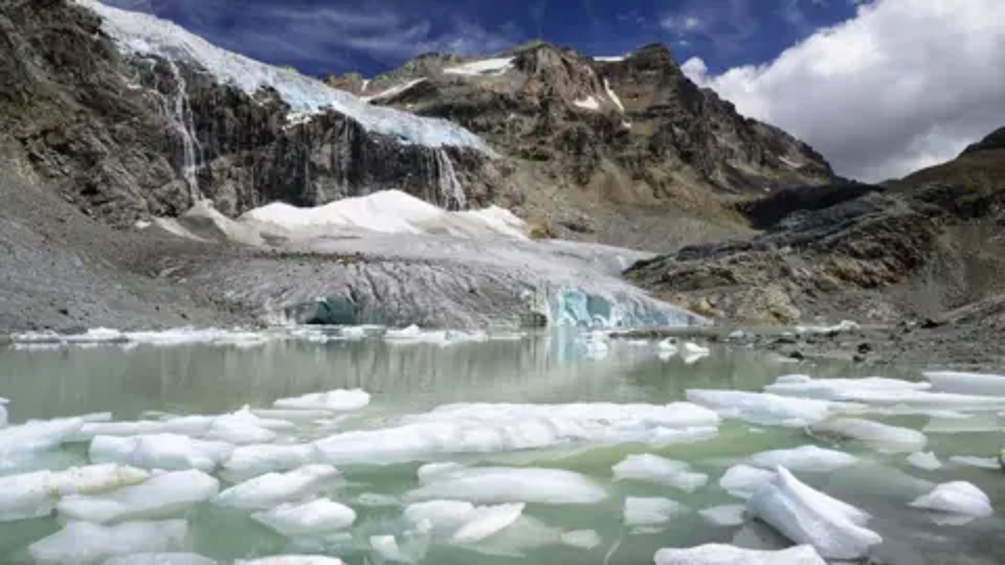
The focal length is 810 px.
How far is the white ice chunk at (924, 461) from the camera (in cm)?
688.7
